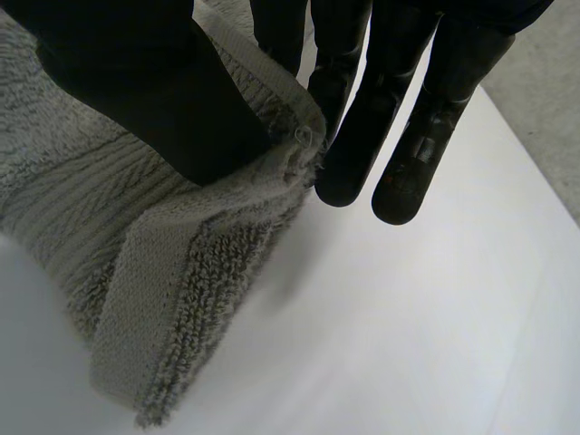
<question>Which is at a greater distance from the camera, the spot at (537, 196) or the spot at (304, 338)?
A. the spot at (537, 196) B. the spot at (304, 338)</question>
<answer>A</answer>
<question>Please report the distance between the lens and the spot at (306, 254).
A. 10 centimeters B. 21 centimeters</question>
<answer>B</answer>
<question>Would you say the spot at (313, 391) sits under 11 centimeters away from the camera?
A. Yes B. No</question>
<answer>B</answer>
